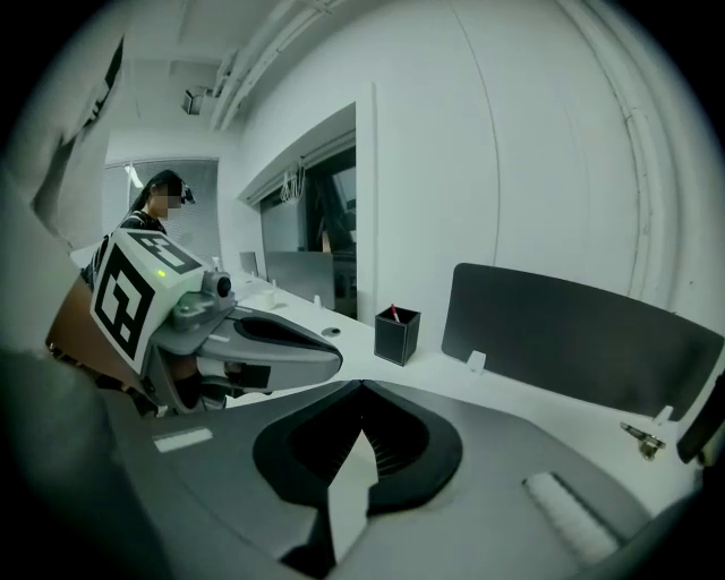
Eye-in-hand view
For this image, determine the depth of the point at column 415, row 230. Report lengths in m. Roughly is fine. 0.58 metres
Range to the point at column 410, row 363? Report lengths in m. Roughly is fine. 0.40 metres
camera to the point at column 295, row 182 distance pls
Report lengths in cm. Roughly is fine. 117 centimetres
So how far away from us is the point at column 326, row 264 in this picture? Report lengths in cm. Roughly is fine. 62 centimetres
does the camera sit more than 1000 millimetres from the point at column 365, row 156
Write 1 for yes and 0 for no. 0
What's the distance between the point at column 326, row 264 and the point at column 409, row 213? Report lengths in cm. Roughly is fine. 36 centimetres
